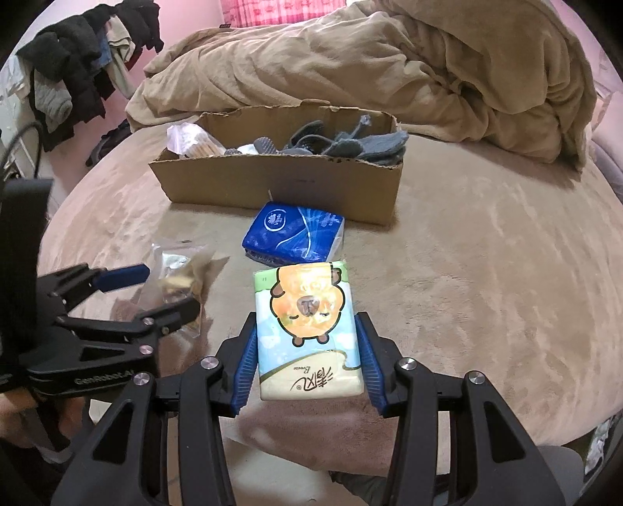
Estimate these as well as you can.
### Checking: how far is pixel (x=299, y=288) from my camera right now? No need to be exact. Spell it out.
four inches

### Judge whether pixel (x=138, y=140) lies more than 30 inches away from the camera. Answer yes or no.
no

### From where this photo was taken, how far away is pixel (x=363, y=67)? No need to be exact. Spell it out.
eleven inches

